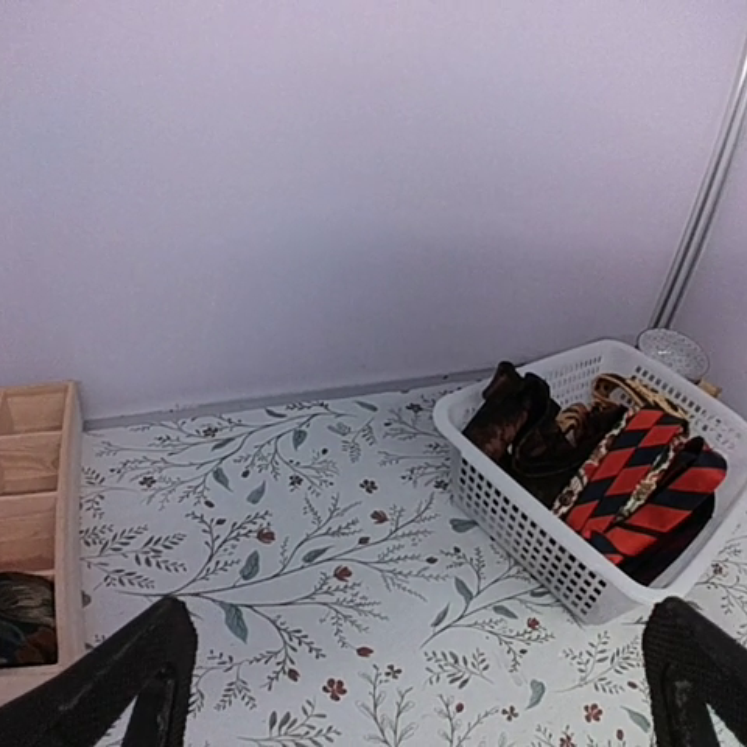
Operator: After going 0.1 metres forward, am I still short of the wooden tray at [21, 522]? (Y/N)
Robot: Y
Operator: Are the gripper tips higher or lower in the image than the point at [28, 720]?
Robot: higher
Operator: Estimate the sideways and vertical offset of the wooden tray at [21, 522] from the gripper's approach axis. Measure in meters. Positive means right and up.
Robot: [-0.318, -0.167]
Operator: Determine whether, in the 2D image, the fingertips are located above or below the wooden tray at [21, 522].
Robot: below
